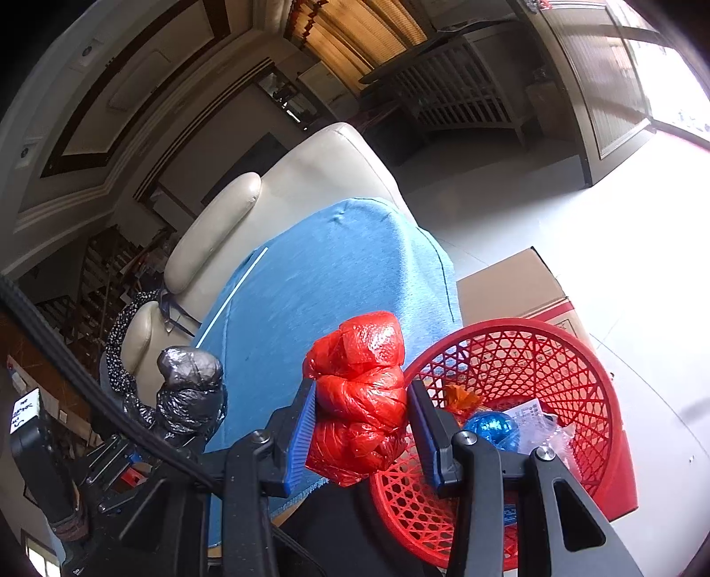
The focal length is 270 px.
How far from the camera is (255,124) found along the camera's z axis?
11.909 ft

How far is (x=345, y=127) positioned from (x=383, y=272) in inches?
29.44

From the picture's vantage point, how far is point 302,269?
536 mm

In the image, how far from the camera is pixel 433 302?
0.322 meters

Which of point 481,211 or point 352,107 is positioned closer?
point 481,211

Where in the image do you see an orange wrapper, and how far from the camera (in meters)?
(462,397), 0.301 meters

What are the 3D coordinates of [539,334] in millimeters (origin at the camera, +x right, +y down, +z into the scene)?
(177, 21, 227)

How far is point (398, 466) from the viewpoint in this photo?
26.3 centimetres

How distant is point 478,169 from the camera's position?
1513 mm

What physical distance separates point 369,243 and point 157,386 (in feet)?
4.190

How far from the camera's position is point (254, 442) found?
71mm

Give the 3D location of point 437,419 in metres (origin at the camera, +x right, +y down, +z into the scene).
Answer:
(0.026, 0.035, 0.083)

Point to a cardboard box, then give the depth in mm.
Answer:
(510, 284), 412 mm

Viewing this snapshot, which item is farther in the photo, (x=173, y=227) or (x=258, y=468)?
(x=173, y=227)

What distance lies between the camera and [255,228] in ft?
2.871

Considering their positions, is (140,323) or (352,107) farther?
(352,107)

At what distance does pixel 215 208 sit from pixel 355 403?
92.9cm

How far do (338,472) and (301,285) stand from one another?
1.377 ft

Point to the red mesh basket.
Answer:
[590, 400]

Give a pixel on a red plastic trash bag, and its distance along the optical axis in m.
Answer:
(357, 395), 0.104 m

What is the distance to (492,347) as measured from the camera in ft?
0.923
